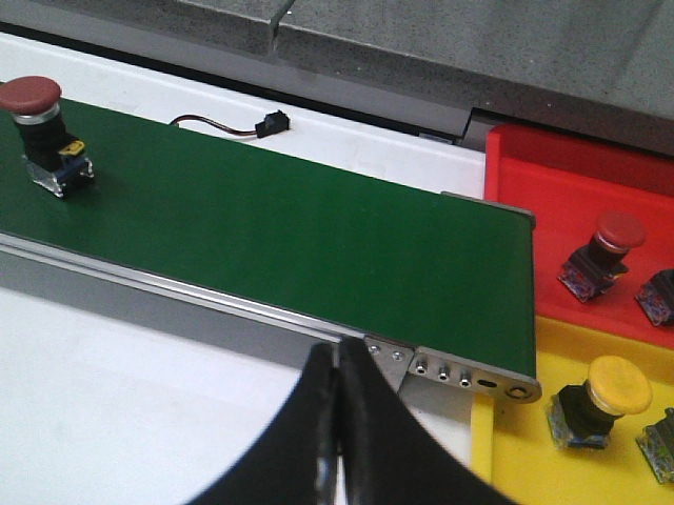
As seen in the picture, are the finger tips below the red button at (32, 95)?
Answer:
Yes.
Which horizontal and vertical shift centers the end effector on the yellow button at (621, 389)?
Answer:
6.7 in to the right and 4.9 in down should do it.
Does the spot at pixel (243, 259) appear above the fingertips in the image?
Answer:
Yes.
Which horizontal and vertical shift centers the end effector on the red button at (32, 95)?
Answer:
7.5 in to the left and 1.6 in up should do it.
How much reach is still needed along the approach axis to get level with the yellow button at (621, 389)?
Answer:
The yellow button at (621, 389) is 6.6 in ahead.
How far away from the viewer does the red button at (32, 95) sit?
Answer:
Around 12.7 in.
